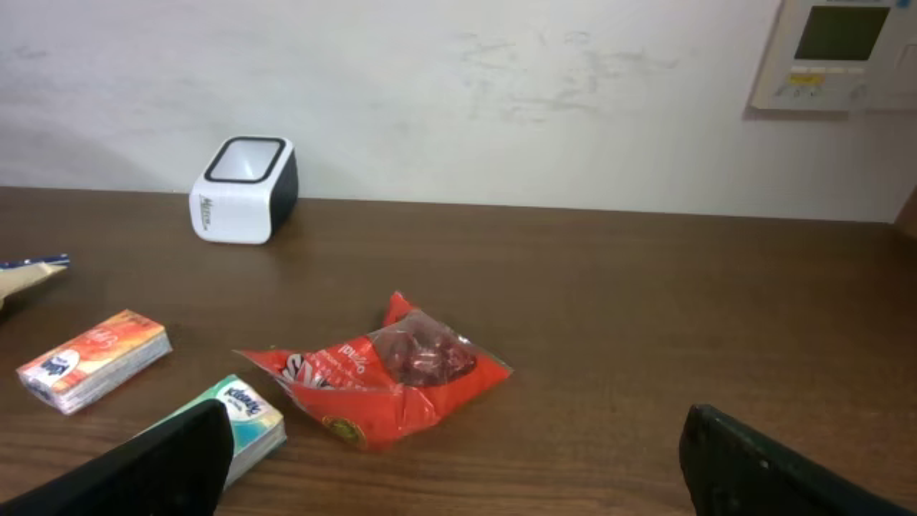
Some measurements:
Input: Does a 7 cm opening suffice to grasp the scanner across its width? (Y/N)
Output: N
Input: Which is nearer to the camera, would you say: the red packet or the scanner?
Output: the red packet
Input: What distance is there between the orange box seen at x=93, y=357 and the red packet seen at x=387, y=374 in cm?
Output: about 20.4 cm
